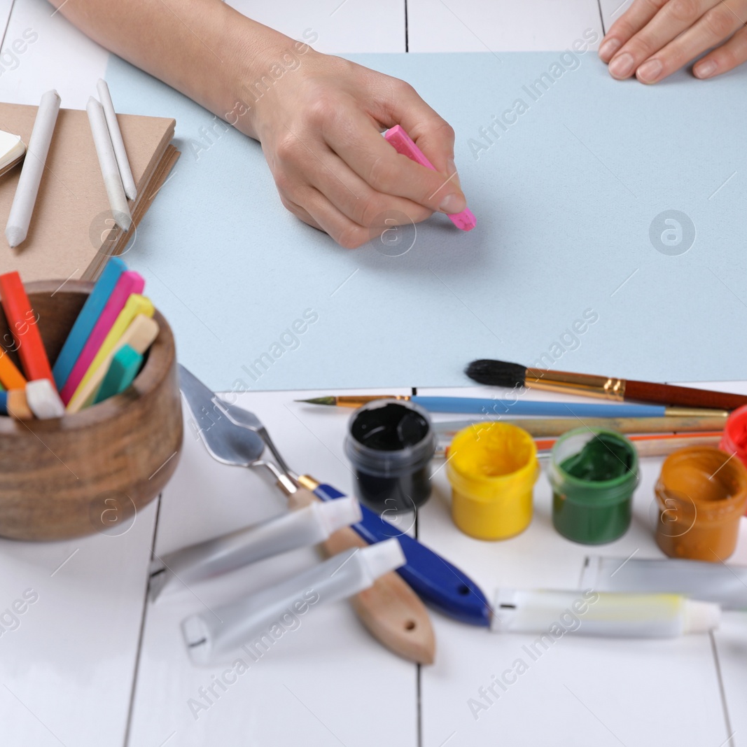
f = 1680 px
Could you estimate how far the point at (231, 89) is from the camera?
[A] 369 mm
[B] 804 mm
B
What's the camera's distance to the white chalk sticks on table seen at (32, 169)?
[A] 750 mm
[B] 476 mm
A
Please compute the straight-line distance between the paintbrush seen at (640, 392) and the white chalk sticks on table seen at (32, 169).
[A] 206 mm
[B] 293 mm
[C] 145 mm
B
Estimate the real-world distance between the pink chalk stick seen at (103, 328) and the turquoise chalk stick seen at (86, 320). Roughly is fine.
9 mm
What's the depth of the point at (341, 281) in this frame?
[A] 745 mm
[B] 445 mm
A
